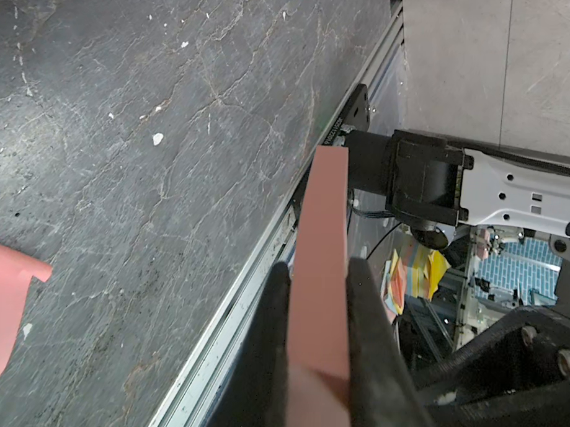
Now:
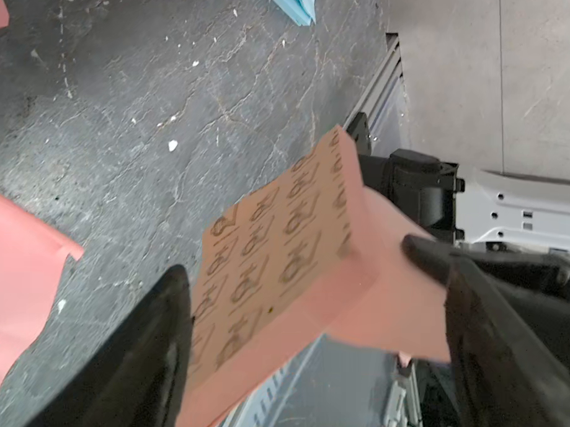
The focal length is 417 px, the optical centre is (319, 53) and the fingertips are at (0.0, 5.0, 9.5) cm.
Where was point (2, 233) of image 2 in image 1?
out of view
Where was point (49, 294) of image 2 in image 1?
[12, 324]
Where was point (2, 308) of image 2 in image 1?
out of view
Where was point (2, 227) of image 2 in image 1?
out of view
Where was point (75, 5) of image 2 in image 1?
out of view
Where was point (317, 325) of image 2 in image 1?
out of view
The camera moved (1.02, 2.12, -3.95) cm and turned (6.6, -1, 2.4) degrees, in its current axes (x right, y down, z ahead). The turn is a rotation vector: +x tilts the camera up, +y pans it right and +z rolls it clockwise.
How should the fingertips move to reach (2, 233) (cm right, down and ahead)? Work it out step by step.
Same point in image 1: out of view, so can't triangulate
Estimated depth ~ 17.9 cm
Right of the camera ~ -13.7 cm
Down from the camera ~ 7.2 cm
From the fingertips = (right, down, depth) - fingertips = (-13.7, 7.2, 17.9) - (0.0, 5.0, 9.5) = (-13.7, 2.2, 8.4) cm
Would the fingertips close on that exact spot? no
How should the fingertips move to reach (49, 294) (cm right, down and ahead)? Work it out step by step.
Same point in image 1: (12, 324)
Lens distortion: small
With the camera's turn undone = (12, 324) rotated by (-6.6, 1, -2.4) degrees = (10, 408)
Shift in y = 408 - 294 = 114 px
Pixels from centre = 408 - 53 = 355 px
Depth = (focal length * move down - pixels from centre * move ahead) / shift = (417 * 2.12 - 355 * (-3.95)) / 114 = (884.04 - (-1402.25)) / 114 = 2286.29 / 114 = 20.1 cm
Right of the camera ~ -13.1 cm
Down from the camera ~ 10.9 cm
From the fingertips = (right, down, depth) - fingertips = (-13.1, 10.9, 20.1) - (0.0, 5.0, 9.5) = (-13.1, 5.9, 10.6) cm
Would the fingertips close on that exact spot? no
